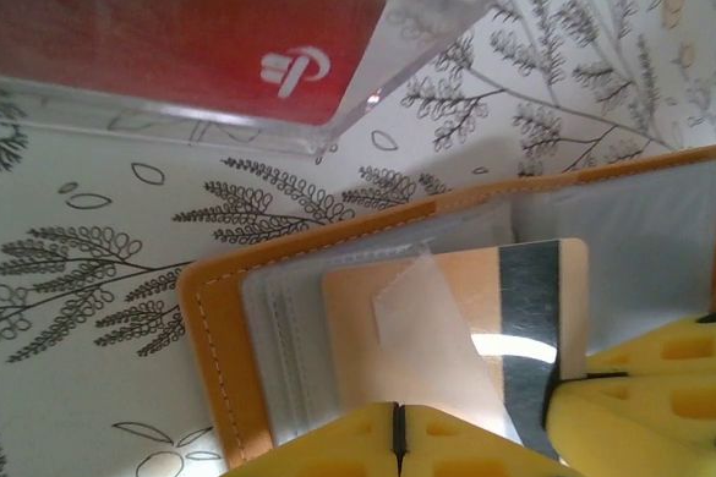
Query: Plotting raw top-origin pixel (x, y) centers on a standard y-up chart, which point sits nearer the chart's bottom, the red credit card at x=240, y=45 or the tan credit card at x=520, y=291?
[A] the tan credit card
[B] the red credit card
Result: [B]
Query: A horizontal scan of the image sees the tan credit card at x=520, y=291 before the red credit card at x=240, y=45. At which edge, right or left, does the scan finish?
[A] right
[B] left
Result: [B]
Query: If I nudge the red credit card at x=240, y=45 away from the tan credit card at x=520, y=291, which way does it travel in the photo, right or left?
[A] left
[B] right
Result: [A]
